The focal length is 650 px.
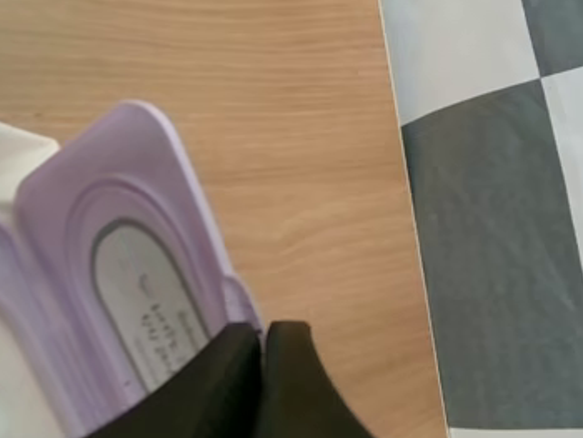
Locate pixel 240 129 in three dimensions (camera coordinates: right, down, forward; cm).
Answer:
(-1.9, -3.4, 24.4)

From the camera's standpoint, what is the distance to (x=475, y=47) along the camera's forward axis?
0.312m

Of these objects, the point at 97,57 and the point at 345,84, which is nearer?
the point at 97,57

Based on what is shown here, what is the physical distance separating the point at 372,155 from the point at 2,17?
0.150 metres

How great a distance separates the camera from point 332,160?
26.6 cm

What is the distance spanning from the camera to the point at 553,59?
28.0 centimetres

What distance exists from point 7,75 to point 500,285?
230mm

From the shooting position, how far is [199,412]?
7.9 centimetres

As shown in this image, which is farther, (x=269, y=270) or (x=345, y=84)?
(x=345, y=84)

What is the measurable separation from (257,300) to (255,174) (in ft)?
0.154

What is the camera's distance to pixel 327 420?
0.259ft

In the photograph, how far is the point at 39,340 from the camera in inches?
7.04

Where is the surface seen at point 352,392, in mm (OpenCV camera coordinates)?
(24, 68, 259)

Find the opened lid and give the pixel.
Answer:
[134, 265]

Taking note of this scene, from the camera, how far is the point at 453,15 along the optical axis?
32.0 cm

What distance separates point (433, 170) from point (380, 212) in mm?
41

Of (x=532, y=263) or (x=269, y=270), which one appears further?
(x=532, y=263)

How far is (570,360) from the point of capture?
0.287 meters
